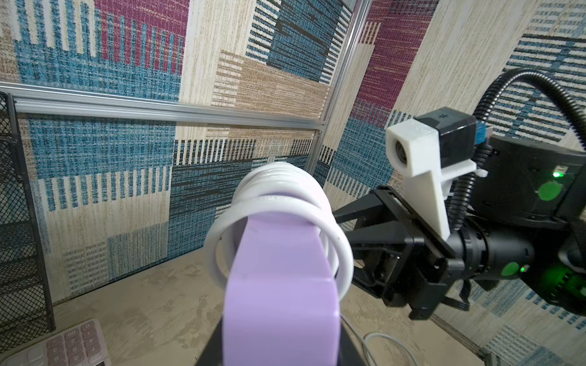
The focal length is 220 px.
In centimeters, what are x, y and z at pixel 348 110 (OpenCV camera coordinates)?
(19.7, -24.7, 80.9)

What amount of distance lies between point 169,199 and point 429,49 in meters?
0.791

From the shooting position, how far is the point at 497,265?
19.4 cm

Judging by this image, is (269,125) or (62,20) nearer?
(62,20)

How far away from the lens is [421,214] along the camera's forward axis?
0.616 ft

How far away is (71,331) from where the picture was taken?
367mm

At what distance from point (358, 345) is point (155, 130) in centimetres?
63.7

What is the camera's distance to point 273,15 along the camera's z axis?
502mm

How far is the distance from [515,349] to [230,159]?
0.895 m

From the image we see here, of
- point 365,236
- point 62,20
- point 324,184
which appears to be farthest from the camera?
point 324,184

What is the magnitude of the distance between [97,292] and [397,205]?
58.5 cm

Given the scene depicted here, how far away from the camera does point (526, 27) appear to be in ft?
1.719

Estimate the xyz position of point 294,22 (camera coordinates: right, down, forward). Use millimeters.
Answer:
(2, -385, 559)

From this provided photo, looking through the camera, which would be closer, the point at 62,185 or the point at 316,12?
the point at 62,185

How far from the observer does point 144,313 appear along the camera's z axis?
43.3cm

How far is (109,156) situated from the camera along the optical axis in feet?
1.203

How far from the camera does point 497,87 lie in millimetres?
161

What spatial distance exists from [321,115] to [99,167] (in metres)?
0.686

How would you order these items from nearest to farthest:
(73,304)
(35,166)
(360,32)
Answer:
(35,166) < (73,304) < (360,32)

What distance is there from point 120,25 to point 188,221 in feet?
1.366

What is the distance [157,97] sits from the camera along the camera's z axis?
386 millimetres

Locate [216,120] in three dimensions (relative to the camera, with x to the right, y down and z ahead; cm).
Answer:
(-17.2, -13.2, 48.0)

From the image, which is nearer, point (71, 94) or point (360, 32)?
point (71, 94)
